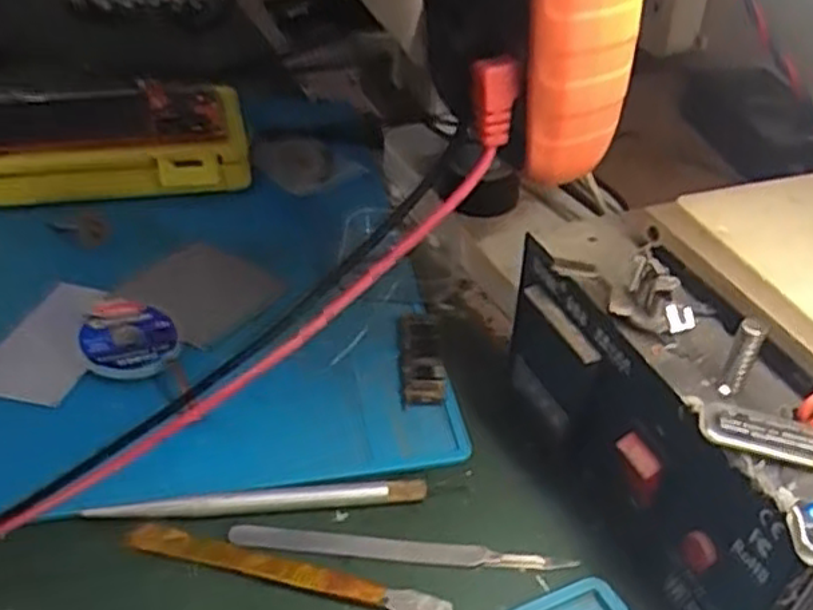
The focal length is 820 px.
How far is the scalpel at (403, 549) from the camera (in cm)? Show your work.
Edge pixels: (228, 535), (577, 567)
Real size ≈ 13.3 cm
Apparent size = sqrt((577 - 228)^2 + (567 - 535)^2) = 350 px
Depth = focal length * real size / apparent size = 820 * 13.3 / 350 = 31.2 cm
